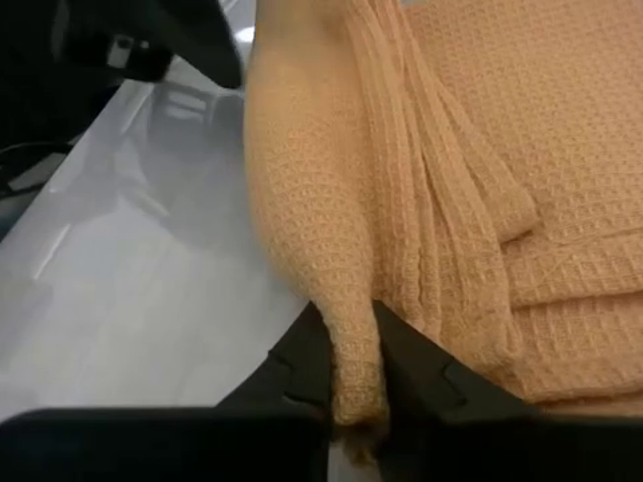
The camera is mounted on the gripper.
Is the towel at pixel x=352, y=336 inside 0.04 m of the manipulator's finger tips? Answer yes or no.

yes

